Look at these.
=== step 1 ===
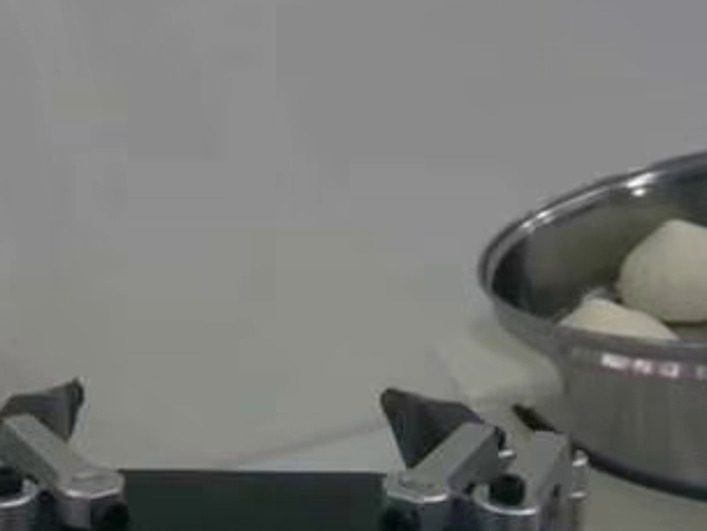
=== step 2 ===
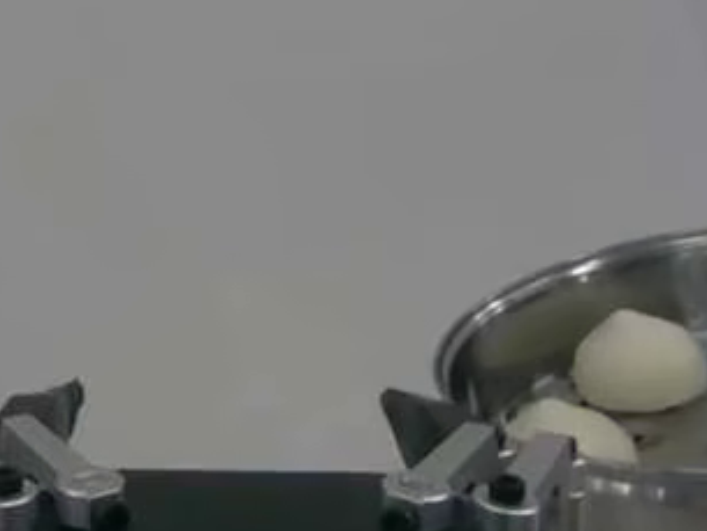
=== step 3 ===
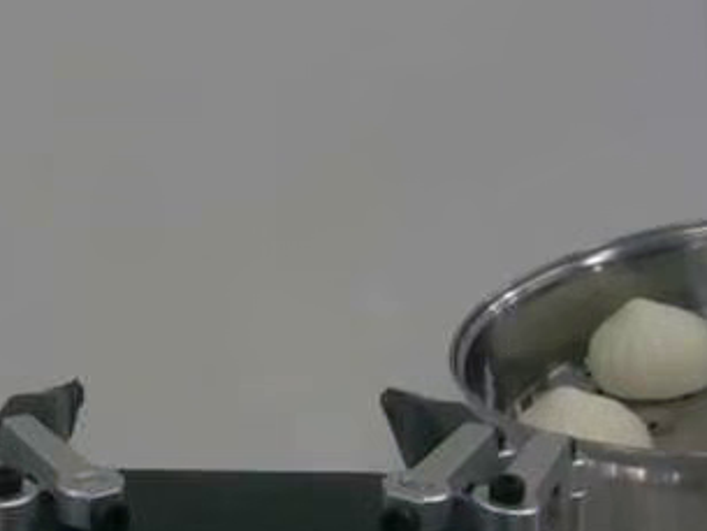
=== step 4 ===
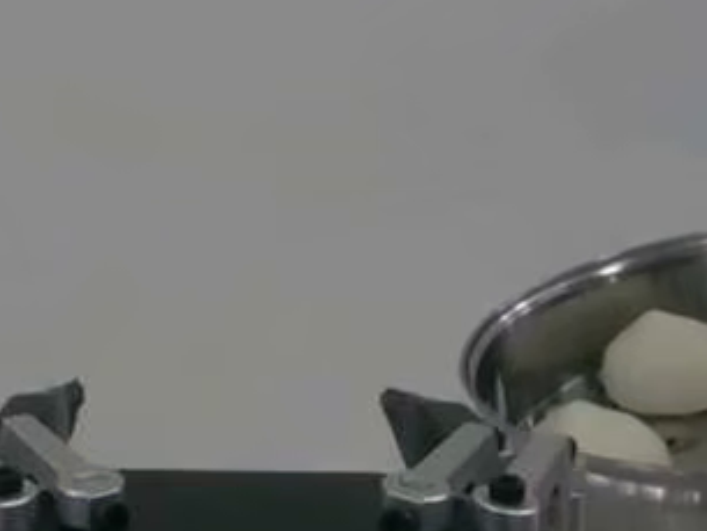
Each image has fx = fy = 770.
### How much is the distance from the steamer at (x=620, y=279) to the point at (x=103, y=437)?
~47.2 centimeters

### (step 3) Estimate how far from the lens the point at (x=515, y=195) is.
~72.1 centimeters

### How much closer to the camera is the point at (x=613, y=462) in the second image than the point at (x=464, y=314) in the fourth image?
37.6 centimeters

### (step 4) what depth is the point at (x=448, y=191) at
~69.8 centimeters

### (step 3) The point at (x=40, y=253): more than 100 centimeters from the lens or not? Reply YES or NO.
NO

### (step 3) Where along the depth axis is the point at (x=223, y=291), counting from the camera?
~71.0 centimeters

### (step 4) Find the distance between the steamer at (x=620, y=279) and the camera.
~55.9 centimeters

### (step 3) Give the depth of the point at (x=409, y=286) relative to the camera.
~73.0 centimeters

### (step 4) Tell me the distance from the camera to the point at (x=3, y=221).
~65.9 centimeters

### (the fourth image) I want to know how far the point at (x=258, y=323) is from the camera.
~70.7 centimeters

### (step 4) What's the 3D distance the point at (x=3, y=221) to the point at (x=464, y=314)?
~43.1 centimeters

